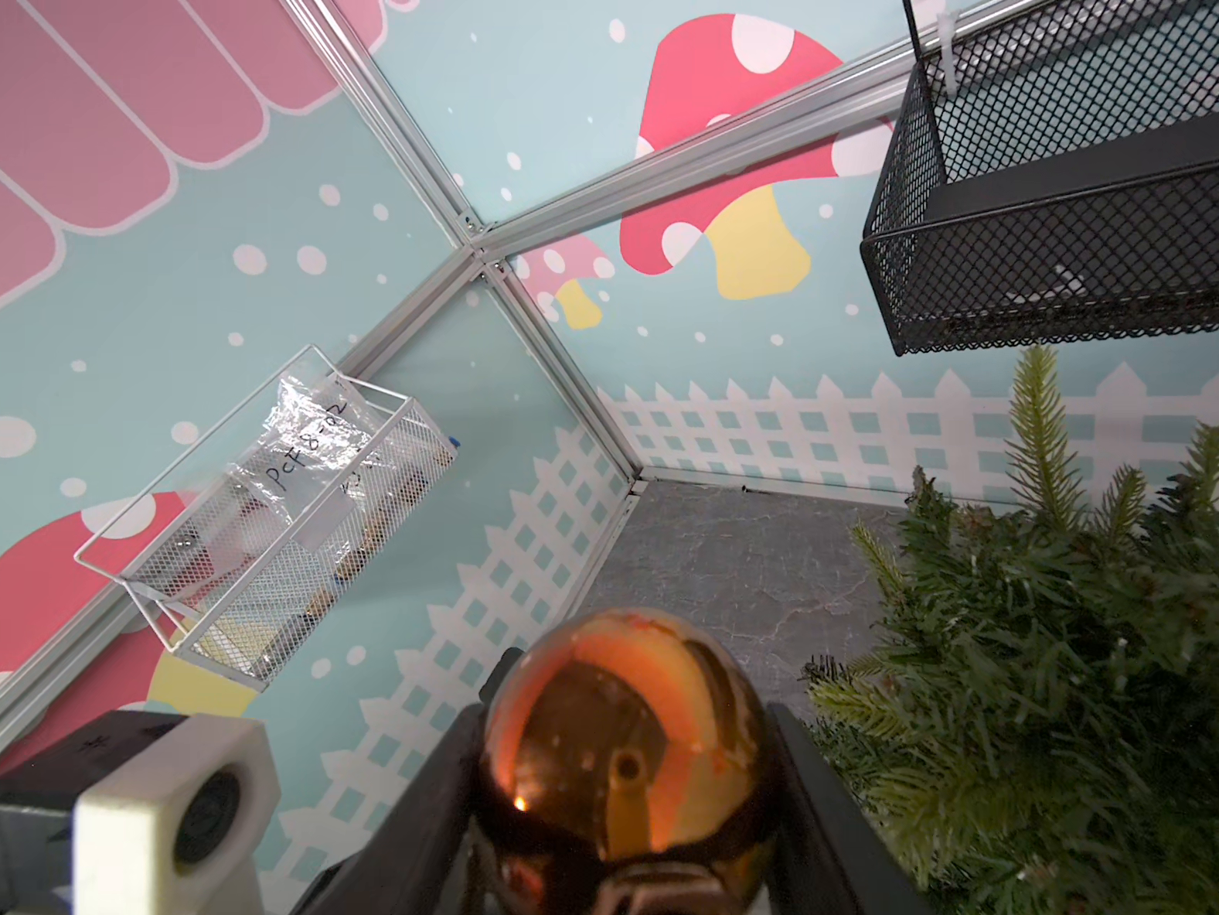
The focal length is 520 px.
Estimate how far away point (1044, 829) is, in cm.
13.2
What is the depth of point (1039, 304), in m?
0.24
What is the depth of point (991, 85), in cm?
31.2
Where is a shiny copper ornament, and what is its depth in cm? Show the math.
Position in the image: (629, 778)
Edge pixels: (481, 768), (778, 768)
Size in the image = 778 - 481 = 297 px
True size ≈ 4.3 cm
Depth = focal length × true size / size in the image = 520 × 4.3 / 297 = 7.5 cm
